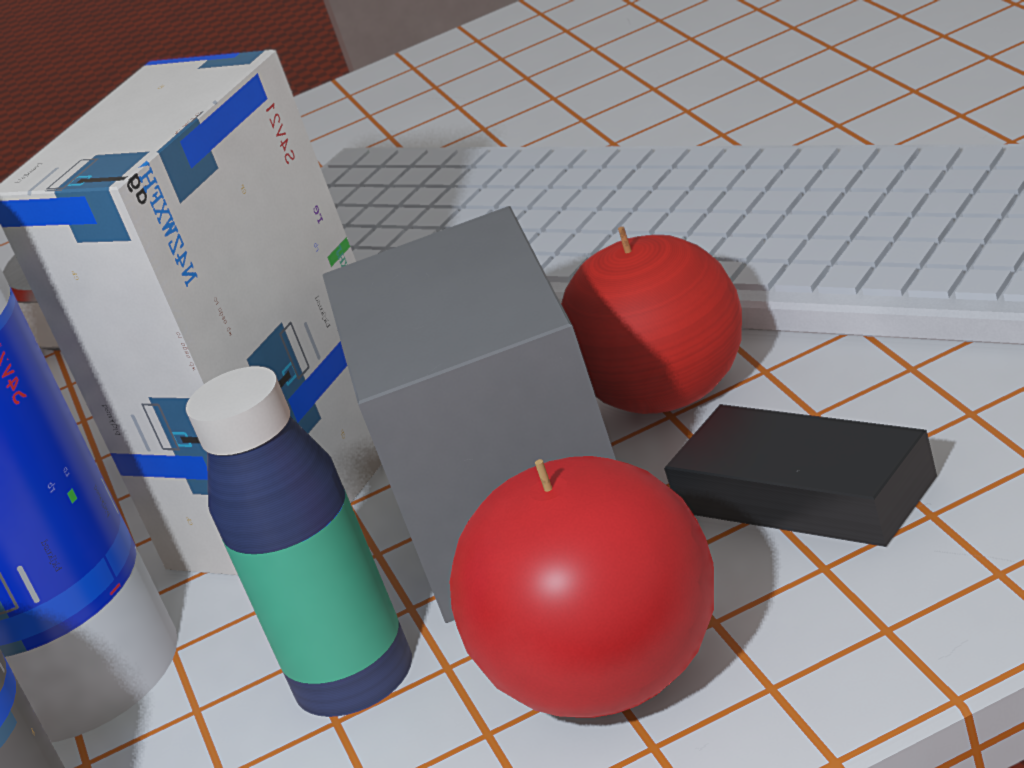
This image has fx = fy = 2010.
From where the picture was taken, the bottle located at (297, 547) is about 636mm away.
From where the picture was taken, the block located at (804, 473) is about 673mm away.
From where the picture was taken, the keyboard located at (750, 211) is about 858mm away.
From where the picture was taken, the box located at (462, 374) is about 653mm away.
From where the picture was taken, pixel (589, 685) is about 596mm away.
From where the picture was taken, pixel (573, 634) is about 588mm away.
